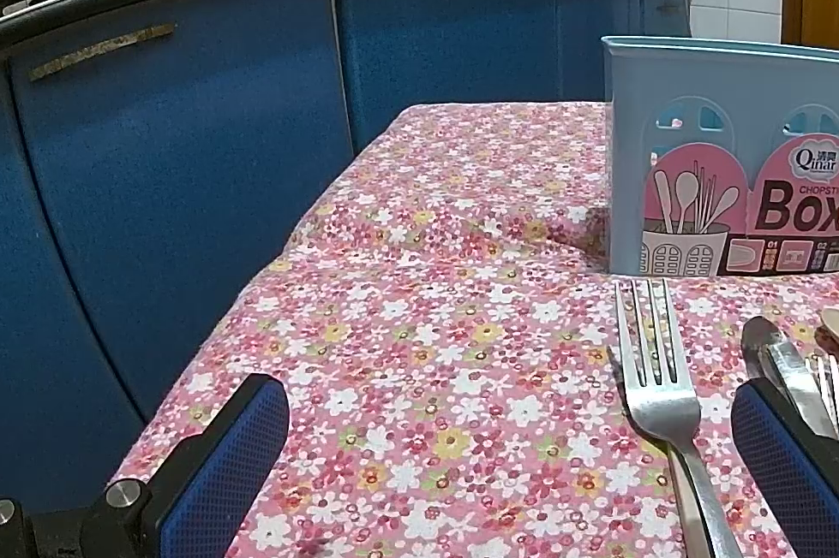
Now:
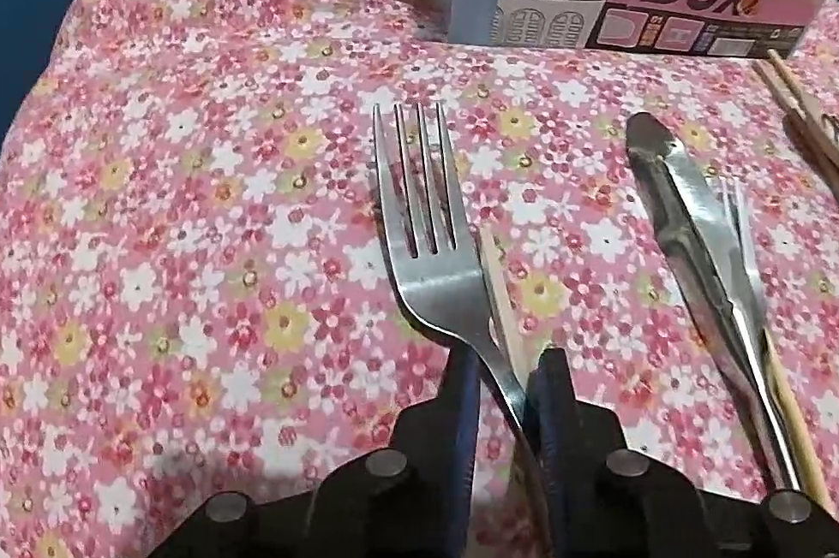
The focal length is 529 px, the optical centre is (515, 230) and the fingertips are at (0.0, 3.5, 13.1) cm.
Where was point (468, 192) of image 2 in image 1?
[608, 372]
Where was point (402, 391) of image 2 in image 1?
[531, 494]
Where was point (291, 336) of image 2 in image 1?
[454, 450]
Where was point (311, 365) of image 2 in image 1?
[464, 469]
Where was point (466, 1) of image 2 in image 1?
[619, 241]
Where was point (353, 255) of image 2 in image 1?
[513, 404]
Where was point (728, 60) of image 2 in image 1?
out of view
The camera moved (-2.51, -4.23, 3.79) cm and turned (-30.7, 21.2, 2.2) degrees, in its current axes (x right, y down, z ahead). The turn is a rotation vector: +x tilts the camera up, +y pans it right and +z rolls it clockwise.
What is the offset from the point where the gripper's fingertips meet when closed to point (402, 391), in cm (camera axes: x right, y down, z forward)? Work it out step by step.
In image 1: (531, 494)
Lens distortion: too large to triangulate
Depth by eye ≈ 12.2 cm
Right of the camera ≈ -2.7 cm
Down from the camera ≈ 3.9 cm
From the fingertips = (right, down, depth) - fingertips = (-2.7, 3.9, 12.2) - (0.0, 3.5, 13.1) = (-2.7, 0.4, -0.9) cm
Would the fingertips close on that exact spot? maybe
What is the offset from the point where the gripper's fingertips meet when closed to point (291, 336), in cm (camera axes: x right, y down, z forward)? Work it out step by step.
In image 1: (454, 450)
Lens distortion: significant, but it mostly cancels in the depth
Corrected for the turn = (454, 450) rotated by (30.7, -21.2, -2.2) degrees = (249, 165)
Shift in y = 165 - 336 = -171 px
Pixels from centre = 165 - 230 = -65 px
Depth = (focal length × move down - pixels from centre × move ahead) / shift = (529 × (-4.23) - (-65) × 3.79) / (-171) = (-2237.67 - (-246.35)) / (-171) = -1991.32 / (-171) = 11.6 cm
Right of the camera ≈ -5.3 cm
Down from the camera ≈ 2.5 cm
From the fingertips = (right, down, depth) - fingertips = (-5.3, 2.5, 11.6) - (0.0, 3.5, 13.1) = (-5.3, -1.0, -1.5) cm
Would the fingertips close on that exact spot? no
